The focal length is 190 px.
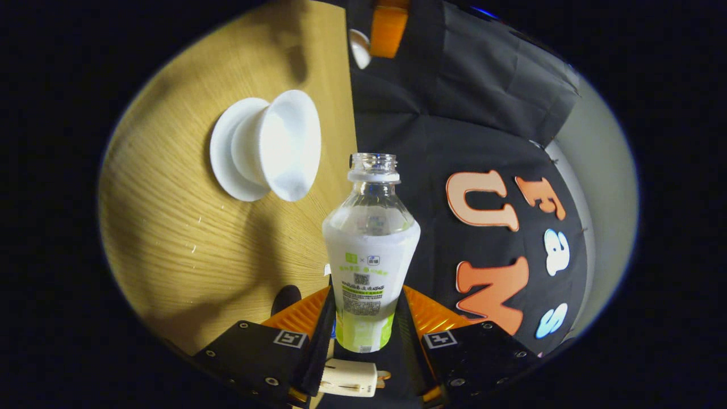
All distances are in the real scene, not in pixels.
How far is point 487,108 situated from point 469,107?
103mm

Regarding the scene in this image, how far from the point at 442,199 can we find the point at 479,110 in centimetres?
54.6

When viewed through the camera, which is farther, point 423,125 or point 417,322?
point 423,125

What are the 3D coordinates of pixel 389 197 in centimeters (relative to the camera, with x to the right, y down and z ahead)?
(1.3, -0.7, 9.5)

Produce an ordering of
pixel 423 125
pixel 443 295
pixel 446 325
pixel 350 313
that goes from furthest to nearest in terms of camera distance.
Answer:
pixel 423 125
pixel 443 295
pixel 350 313
pixel 446 325

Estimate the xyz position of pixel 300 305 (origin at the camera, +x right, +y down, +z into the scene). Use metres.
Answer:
(-0.043, 0.073, 0.100)

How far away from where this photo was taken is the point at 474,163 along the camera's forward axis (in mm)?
611

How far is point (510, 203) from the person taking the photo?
1.729ft

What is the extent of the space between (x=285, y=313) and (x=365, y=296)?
2.08 inches

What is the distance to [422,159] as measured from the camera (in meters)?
0.647

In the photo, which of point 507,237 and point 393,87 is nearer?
point 507,237

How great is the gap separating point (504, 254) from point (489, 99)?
79.0 centimetres

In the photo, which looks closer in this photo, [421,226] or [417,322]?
[417,322]

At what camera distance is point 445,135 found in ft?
2.070

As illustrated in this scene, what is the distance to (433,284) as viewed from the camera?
0.446 m

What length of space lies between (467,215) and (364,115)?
60.5 centimetres

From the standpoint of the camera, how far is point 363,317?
0.102 meters

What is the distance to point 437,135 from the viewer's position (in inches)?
25.12

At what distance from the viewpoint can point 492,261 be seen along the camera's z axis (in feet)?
1.447

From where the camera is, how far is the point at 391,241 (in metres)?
0.082

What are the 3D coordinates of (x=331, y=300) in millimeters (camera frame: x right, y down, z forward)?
(-24, 74, 114)

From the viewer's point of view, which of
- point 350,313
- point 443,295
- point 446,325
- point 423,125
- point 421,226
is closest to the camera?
point 446,325

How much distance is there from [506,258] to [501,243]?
0.061m
